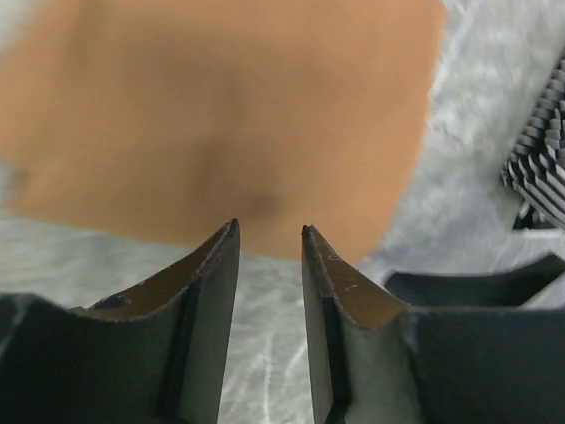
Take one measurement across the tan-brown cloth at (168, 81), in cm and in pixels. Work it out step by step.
Physical span ≈ 22.4 cm
Edge pixels: (0, 61), (426, 112)
Span in the image = √((426 − 0)² + (112 − 61)²) = 429 px
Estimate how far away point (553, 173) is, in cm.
34.6
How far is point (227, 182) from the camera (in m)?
0.205
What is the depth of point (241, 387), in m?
0.279
